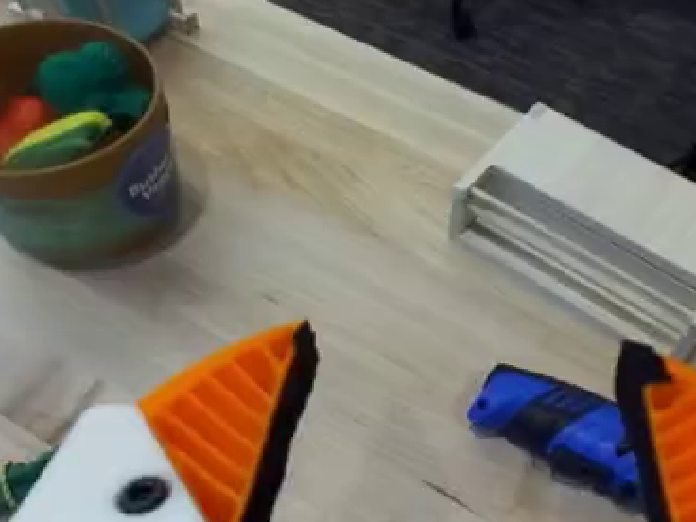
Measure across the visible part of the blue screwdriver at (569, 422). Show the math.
Real size ≈ 5.0 cm
Edge pixels: (550, 468), (584, 389)
Apparent size = √((584 - 550)² + (468 - 389)²) = 86 px
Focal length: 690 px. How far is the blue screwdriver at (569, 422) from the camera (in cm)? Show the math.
Depth = focal length · real size / apparent size = 690 · 5.0 / 86 = 40.1 cm
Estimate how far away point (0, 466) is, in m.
0.362
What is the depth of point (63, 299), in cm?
44.5
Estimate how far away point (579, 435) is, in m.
0.386
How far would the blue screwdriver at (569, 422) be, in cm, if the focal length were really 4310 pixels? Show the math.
Depth = focal length · real size / apparent size = 4310 · 5.0 / 86 = 250.6 cm
